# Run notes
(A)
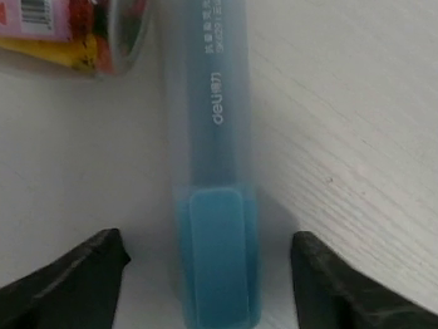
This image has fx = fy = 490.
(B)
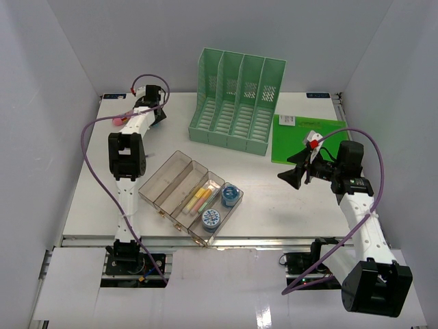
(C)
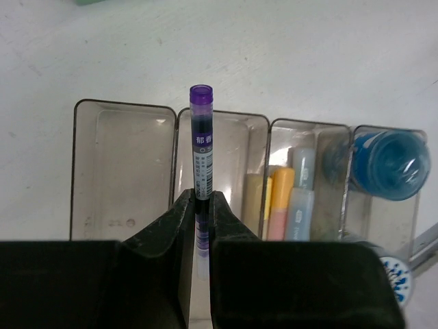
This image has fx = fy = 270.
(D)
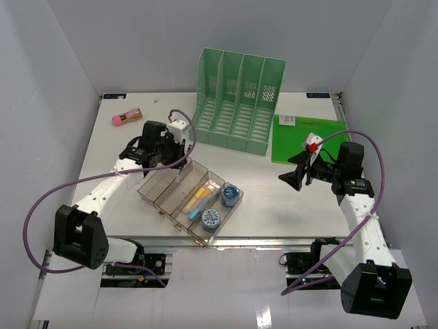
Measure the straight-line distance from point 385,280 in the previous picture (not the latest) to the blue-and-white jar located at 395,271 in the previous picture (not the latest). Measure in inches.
10.8 in.
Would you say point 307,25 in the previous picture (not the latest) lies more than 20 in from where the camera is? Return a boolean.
False
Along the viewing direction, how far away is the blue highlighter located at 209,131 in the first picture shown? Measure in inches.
5.4 in.
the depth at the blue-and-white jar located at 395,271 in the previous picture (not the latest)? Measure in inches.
9.7 in.
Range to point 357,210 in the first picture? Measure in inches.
6.0 in.
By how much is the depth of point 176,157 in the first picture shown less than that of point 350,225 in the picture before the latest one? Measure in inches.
6.8 in.
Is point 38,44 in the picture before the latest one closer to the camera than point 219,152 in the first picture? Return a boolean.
False
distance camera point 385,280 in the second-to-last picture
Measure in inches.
1.3 in.
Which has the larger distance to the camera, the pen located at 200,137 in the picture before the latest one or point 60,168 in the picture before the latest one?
Point 60,168 in the picture before the latest one.
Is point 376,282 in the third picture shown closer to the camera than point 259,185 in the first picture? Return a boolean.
True
